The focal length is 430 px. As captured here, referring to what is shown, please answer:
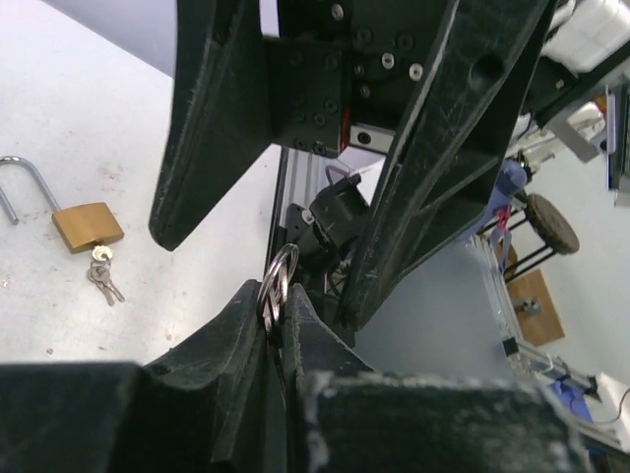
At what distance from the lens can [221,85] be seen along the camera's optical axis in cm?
14.8

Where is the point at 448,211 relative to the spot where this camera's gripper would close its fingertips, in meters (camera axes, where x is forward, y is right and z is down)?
(0.013, 0.063, -0.028)

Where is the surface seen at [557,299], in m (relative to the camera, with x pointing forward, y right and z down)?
(2.471, 1.370, 0.355)

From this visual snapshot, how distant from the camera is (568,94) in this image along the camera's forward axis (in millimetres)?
433

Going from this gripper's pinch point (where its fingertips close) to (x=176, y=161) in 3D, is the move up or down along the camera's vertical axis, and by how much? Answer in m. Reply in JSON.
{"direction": "up", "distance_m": 0.045}

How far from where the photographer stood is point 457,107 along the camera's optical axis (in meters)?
0.117

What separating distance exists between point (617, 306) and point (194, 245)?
8.020ft

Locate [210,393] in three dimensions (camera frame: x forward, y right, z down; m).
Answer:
(0.049, -0.012, 0.019)

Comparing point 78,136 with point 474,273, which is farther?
point 474,273

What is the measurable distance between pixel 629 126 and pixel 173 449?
0.769 meters

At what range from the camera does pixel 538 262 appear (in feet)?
7.363

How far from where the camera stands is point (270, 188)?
0.668 meters

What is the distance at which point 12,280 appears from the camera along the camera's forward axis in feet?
1.195

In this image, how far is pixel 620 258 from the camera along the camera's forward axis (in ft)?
7.576

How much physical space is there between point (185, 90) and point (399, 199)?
0.272 feet

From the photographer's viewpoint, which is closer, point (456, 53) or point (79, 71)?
point (456, 53)

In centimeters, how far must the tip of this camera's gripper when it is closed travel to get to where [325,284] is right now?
45.0

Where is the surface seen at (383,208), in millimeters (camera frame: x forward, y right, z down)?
(122, 19, -8)

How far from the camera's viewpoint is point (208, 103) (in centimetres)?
14.6

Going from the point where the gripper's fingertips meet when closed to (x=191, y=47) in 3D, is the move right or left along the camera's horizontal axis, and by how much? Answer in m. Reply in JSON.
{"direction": "left", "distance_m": 0.029}

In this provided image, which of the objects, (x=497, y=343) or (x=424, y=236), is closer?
(x=424, y=236)

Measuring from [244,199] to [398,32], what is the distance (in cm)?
48.8

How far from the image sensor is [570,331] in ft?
7.754

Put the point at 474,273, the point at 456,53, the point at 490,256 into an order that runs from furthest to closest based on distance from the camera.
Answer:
the point at 490,256 → the point at 474,273 → the point at 456,53

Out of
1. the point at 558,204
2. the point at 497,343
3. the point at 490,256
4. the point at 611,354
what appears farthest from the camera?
the point at 558,204

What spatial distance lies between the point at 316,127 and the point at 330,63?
29 mm

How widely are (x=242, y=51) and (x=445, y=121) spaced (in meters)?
0.080
